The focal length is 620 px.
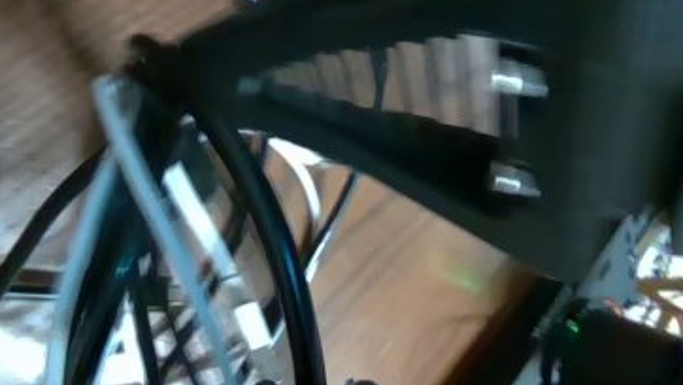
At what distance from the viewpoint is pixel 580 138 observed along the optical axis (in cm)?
7.6

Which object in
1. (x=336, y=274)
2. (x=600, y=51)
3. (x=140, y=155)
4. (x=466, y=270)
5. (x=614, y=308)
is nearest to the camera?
(x=600, y=51)

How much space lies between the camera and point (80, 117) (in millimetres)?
174

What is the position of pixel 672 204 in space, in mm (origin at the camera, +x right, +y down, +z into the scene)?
(43, 2, 80)

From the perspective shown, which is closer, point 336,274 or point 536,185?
point 536,185

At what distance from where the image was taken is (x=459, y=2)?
0.07 meters

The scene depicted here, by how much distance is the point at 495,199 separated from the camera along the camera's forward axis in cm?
9.6

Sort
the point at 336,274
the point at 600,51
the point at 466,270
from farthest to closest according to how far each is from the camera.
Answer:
the point at 466,270, the point at 336,274, the point at 600,51

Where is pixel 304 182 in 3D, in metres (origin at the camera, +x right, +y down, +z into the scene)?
(-0.015, -0.004, 0.243)

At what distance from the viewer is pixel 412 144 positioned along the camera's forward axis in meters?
0.10

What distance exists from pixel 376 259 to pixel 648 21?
22.8cm

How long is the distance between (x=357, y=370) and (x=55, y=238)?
16.4cm

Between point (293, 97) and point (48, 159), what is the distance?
9.8 centimetres

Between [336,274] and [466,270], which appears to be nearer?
[336,274]

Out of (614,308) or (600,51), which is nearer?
(600,51)

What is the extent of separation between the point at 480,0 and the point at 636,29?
16mm

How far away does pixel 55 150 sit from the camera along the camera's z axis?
171mm

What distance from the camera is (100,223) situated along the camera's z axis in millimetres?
156

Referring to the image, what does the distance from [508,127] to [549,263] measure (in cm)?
2.5

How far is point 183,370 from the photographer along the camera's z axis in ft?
0.70

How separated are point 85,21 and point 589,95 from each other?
14.6 cm

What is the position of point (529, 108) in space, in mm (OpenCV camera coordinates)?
(24, -11, 79)

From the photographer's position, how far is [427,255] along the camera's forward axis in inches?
12.29
